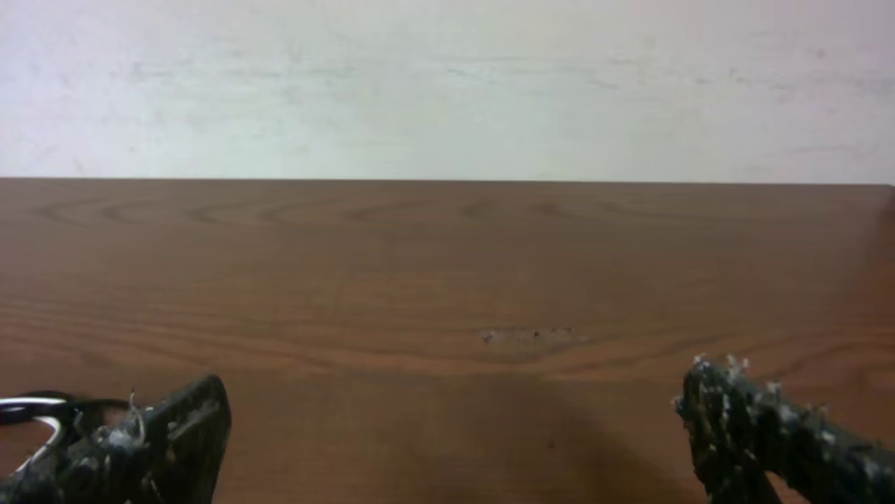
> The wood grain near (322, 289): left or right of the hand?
Left
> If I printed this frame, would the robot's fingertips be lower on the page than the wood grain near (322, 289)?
Yes
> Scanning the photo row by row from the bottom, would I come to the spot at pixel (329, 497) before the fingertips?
Yes
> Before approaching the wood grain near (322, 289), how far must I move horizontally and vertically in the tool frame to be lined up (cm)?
Left: 11 cm, down: 13 cm
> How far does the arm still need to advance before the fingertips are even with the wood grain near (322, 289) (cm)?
28 cm
